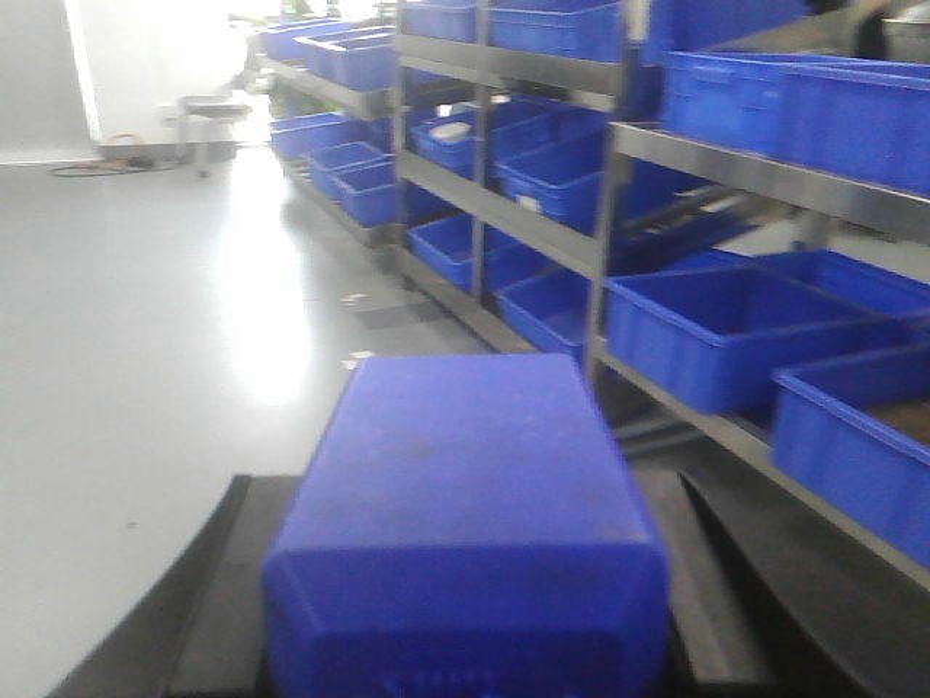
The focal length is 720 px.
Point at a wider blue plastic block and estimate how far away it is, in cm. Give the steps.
Location: (467, 548)
Endpoints: (282, 526), (654, 526)
Apparent size = 654 − 282 = 372 px
True size ≈ 4.2 cm
Distance = focal length × true size ÷ apparent size = 720 × 4.2 ÷ 372 = 8.1 cm
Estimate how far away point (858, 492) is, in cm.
113.1
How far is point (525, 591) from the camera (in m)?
0.08
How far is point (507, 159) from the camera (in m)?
2.20
